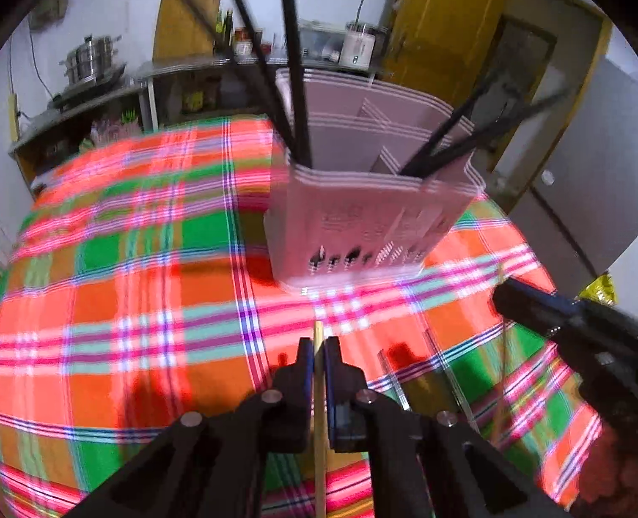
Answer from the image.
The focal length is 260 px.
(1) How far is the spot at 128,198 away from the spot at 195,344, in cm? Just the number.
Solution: 19.7
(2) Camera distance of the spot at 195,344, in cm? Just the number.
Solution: 16.1
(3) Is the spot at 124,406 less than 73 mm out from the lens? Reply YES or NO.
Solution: NO
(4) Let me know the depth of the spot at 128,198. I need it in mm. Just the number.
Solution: 231
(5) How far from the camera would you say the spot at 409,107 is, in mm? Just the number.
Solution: 189
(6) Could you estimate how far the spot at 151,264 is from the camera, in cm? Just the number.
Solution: 18.7
